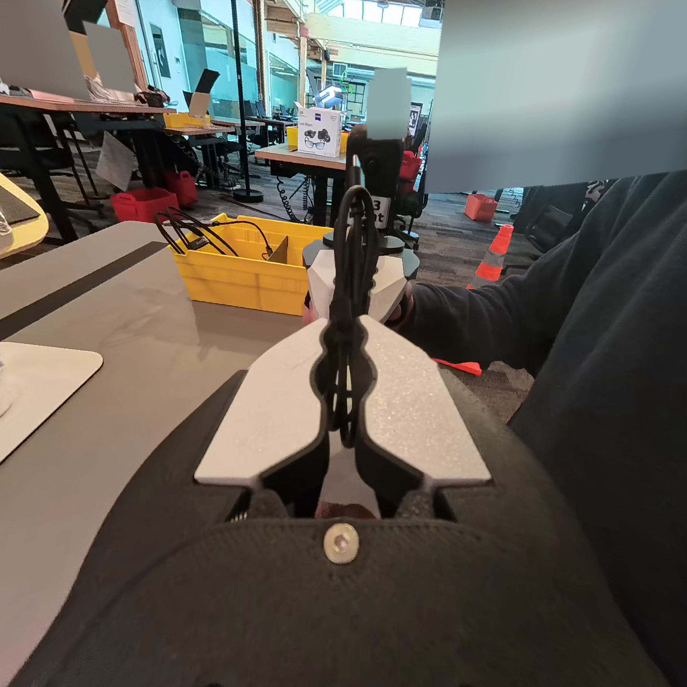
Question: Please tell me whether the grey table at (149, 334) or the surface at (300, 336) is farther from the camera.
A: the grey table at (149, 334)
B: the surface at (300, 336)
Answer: A

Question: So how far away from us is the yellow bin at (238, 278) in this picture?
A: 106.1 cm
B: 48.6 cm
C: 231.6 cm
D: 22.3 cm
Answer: B

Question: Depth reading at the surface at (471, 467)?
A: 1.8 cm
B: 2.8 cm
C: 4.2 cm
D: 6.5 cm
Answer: D

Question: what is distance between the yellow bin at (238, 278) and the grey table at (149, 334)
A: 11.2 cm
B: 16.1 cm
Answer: B

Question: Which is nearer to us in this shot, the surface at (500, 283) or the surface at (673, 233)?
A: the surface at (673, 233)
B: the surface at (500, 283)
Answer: A

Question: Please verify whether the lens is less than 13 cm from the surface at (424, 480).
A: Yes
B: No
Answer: A

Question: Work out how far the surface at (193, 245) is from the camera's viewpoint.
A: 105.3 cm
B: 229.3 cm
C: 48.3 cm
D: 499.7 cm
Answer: C

